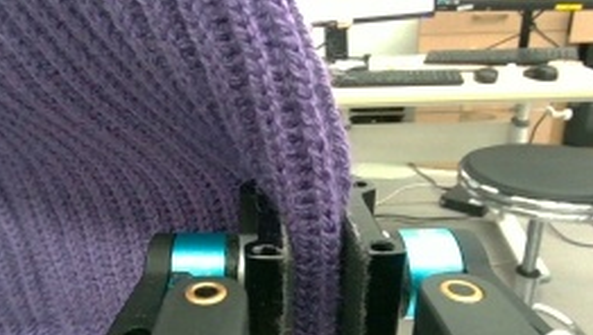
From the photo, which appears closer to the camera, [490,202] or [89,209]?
[89,209]

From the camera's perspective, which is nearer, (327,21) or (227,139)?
(227,139)

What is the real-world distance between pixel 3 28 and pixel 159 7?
0.133ft

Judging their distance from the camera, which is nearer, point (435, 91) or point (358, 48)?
point (435, 91)

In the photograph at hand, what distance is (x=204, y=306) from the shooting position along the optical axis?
6.8 cm

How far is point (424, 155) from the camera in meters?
1.845

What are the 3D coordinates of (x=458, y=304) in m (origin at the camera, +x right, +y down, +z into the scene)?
(0.022, 0.019, 0.070)

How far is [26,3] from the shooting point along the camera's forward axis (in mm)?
95

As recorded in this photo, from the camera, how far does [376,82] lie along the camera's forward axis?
1439 mm

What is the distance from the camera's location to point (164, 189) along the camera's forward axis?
145mm

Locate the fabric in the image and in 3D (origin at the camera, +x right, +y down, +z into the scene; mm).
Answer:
(313,288), at (3, 23, 94)

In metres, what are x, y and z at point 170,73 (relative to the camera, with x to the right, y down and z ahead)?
(-0.025, -0.019, 0.097)

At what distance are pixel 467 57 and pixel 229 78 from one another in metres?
1.678

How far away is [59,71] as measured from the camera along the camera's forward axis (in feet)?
0.359

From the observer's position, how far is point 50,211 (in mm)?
157

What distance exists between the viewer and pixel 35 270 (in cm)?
16.0

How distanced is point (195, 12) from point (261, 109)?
2.0 centimetres

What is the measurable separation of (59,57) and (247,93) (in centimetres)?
4.8
